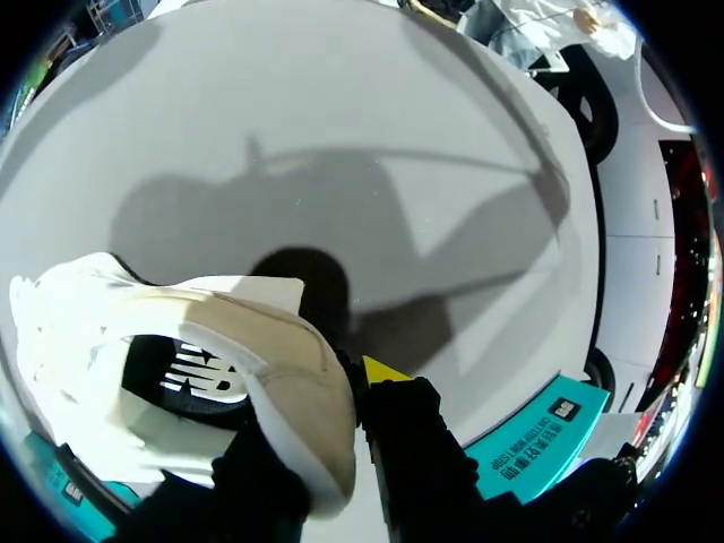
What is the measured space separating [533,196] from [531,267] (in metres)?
0.098

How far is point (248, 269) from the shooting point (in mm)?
149

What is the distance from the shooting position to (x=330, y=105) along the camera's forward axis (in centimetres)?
15.8

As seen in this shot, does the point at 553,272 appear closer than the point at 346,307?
No

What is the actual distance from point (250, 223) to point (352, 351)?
118 mm

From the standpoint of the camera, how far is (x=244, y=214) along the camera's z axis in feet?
0.478

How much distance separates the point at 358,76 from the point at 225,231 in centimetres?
17.4

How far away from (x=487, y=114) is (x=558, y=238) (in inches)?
8.72

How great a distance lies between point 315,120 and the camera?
0.510 feet

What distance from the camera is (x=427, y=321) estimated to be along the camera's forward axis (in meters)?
0.195

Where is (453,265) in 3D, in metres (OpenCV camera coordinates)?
(0.087, -0.005, 0.201)

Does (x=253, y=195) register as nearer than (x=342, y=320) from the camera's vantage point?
Yes

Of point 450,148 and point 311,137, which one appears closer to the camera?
point 311,137

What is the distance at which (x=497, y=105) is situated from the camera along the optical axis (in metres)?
0.221

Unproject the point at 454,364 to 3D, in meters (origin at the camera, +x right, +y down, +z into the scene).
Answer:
(0.098, 0.093, 0.210)

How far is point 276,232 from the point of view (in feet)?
0.503

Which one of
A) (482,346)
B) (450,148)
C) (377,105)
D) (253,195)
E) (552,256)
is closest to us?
(253,195)

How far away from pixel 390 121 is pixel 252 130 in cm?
11.3

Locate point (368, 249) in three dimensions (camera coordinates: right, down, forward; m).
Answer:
(0.010, -0.016, 0.175)

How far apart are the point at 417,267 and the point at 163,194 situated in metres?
0.205

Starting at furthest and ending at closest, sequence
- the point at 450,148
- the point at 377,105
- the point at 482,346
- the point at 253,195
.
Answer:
the point at 482,346 → the point at 450,148 → the point at 377,105 → the point at 253,195

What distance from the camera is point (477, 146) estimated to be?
0.208m

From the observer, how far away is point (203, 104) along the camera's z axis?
0.125 meters
